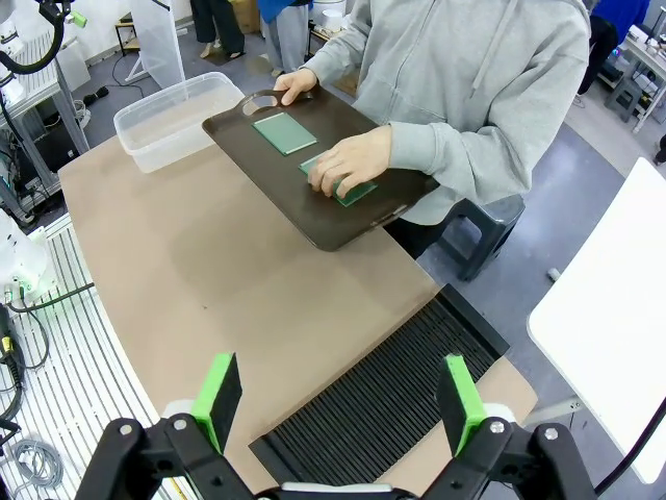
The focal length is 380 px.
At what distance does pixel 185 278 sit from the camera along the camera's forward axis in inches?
28.20

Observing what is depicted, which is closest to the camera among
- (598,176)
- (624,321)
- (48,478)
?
(48,478)

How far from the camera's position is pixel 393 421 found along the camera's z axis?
600 millimetres

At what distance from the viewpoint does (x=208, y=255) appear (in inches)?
29.36

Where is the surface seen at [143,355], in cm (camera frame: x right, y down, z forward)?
(-36.0, 18.3, 62.9)

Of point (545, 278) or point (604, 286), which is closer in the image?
point (604, 286)

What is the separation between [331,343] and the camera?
0.682 metres

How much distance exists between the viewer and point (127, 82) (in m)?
2.265

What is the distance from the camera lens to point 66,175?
0.816m

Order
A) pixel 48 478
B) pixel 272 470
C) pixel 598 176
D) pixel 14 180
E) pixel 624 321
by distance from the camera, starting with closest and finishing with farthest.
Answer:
pixel 272 470, pixel 48 478, pixel 624 321, pixel 14 180, pixel 598 176

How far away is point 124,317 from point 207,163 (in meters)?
0.425

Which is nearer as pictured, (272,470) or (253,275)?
(272,470)

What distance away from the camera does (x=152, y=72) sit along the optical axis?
220.2 centimetres

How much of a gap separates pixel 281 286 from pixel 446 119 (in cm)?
45.0

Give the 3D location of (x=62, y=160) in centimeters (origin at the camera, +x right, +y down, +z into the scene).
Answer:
(-153.7, -56.0, 167.8)

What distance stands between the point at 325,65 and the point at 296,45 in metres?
1.609

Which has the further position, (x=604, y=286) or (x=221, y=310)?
(x=604, y=286)

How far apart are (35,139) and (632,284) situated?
2944 mm

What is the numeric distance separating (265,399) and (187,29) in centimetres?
336.2

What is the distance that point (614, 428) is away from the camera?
1.977ft

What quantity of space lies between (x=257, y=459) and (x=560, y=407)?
0.803m

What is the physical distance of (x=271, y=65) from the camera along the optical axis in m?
2.458

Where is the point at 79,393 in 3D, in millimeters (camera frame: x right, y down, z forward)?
(-590, 312, 687)
